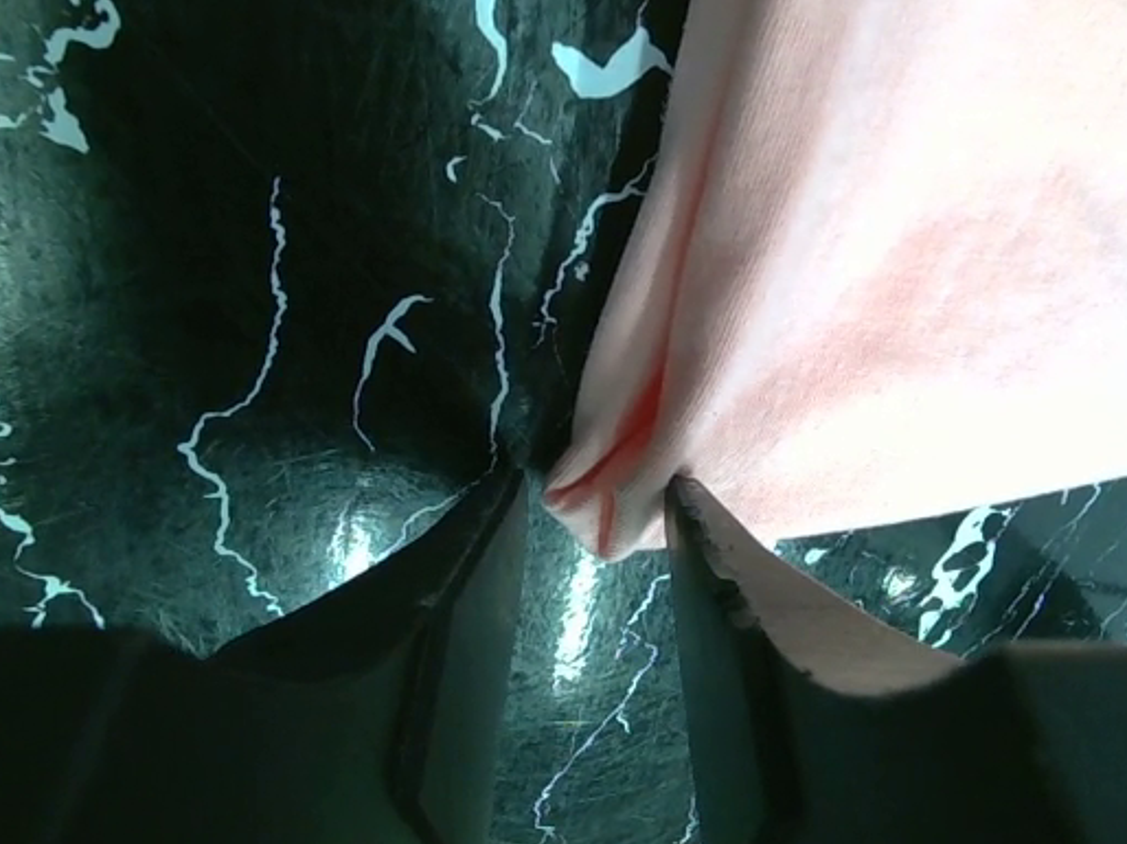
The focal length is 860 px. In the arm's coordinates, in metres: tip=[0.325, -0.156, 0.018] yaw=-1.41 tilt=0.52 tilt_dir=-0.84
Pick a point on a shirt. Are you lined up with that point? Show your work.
Shirt: pixel (950, 180)
Spot straight below the gripper: (591, 495)
Gap right in the picture ≈ 0.058 m
Gap up in the picture ≈ 0.052 m
Picture right, in the arm's axes = (cos(yaw), sin(yaw)) = (cos(-1.41), sin(-1.41)) = (0.160, -0.987)
Picture up, in the arm's axes = (-sin(yaw), cos(yaw)) = (0.987, 0.160)
Move = gap right * picture right + gap up * picture up = 0.058 * (0.160, -0.987) + 0.052 * (0.987, 0.160) = (0.061, -0.049) m
Target = tip + move = (0.325, -0.156) + (0.061, -0.049) = (0.386, -0.205) m
Distance to move = sqrt(0.061^2 + (-0.049)^2) = 0.078 m
Lined up (within 0.02 m)? 0.078 >= 0.02, so no
